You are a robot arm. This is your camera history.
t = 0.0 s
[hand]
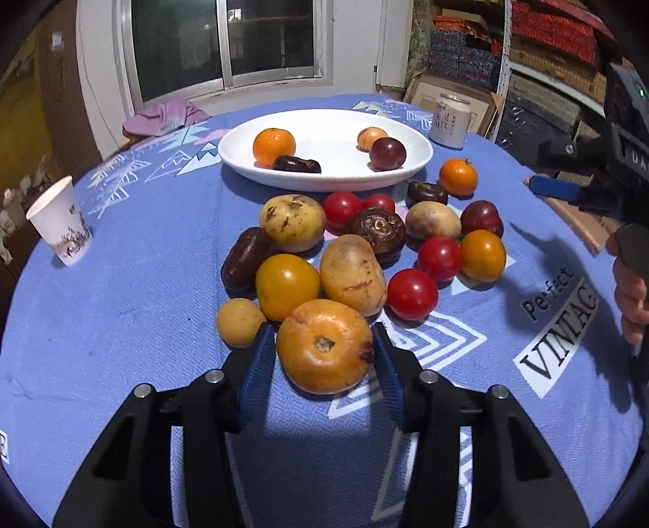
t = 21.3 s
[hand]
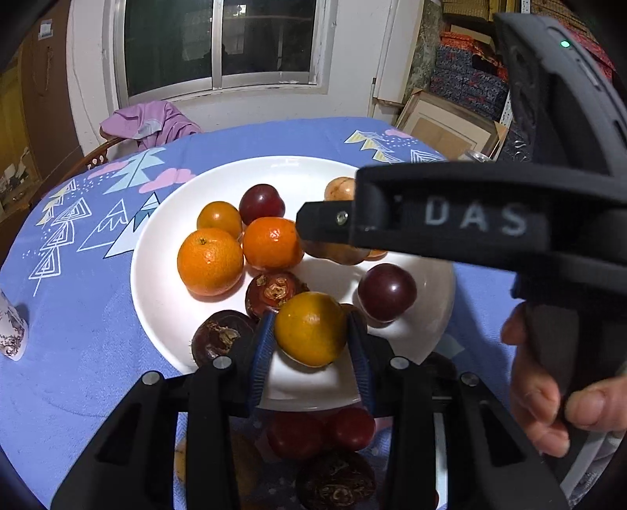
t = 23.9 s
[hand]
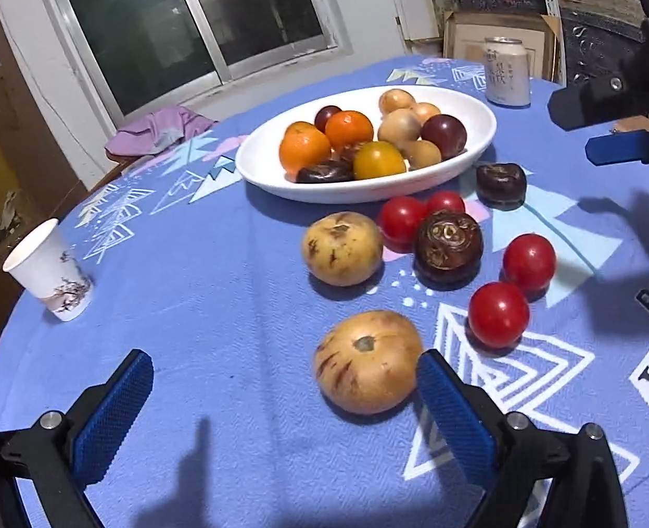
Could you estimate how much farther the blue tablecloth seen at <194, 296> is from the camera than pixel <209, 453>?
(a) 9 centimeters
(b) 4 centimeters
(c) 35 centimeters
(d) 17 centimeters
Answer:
a
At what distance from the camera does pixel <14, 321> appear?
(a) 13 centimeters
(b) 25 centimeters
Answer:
b
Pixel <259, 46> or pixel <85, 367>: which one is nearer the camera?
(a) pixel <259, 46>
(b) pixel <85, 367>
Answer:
b
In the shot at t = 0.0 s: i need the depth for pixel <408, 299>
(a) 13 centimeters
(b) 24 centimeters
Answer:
a
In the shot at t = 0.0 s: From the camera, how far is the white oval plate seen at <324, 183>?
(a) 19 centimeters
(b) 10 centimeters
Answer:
a
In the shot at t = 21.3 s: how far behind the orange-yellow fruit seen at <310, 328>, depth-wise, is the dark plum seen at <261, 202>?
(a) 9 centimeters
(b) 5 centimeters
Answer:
a
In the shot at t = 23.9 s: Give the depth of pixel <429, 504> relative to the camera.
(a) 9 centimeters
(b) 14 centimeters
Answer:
a
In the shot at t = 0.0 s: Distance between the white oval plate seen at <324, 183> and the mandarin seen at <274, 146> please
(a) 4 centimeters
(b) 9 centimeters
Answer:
b
